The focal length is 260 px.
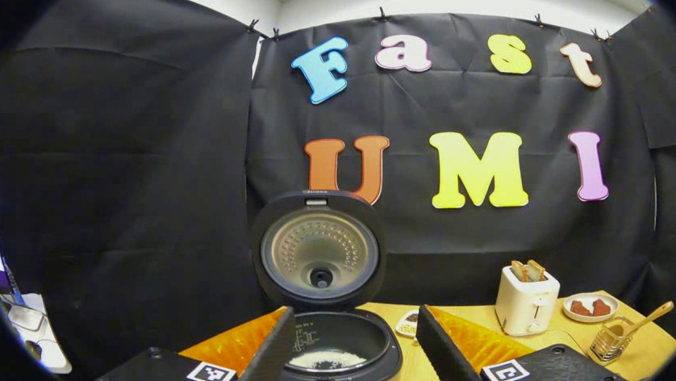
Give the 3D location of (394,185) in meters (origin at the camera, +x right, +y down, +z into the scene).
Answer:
(0.190, -0.021, 0.858)

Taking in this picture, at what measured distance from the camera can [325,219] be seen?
0.364m

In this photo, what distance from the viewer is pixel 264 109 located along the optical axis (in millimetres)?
1064

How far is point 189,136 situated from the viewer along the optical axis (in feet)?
2.669

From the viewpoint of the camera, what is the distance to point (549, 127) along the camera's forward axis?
0.645 m

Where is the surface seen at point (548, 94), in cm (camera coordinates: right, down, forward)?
(75.4, -41.7, 64.5)

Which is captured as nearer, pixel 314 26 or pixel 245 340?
pixel 245 340

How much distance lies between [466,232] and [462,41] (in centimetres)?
85.6

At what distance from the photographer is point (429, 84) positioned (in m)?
0.845

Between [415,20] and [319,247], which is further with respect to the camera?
[415,20]

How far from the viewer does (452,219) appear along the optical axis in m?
0.771

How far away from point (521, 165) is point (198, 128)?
1151 mm

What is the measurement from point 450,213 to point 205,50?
1.201 metres

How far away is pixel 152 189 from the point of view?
0.690 m

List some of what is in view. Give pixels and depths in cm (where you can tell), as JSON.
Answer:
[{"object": "rice cooker", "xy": [337, 379], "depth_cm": 21.8}, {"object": "holder", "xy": [611, 338]}]

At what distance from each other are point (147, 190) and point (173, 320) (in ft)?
1.663

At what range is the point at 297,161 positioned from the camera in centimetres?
100.4

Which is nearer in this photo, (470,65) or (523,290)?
(523,290)
